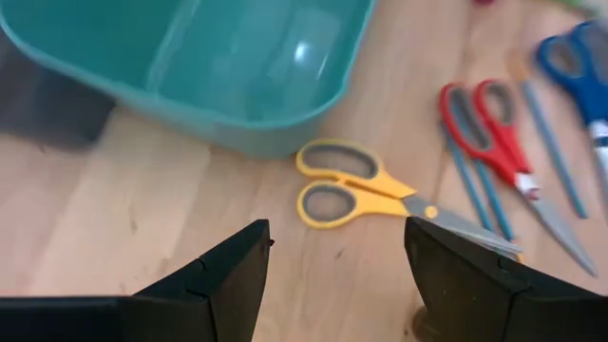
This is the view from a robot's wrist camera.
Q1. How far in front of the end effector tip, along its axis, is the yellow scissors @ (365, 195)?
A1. 12.8cm.

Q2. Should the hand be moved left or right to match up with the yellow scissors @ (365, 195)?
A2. Right.

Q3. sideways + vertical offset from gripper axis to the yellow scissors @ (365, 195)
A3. Right 3.6cm / down 4.4cm.

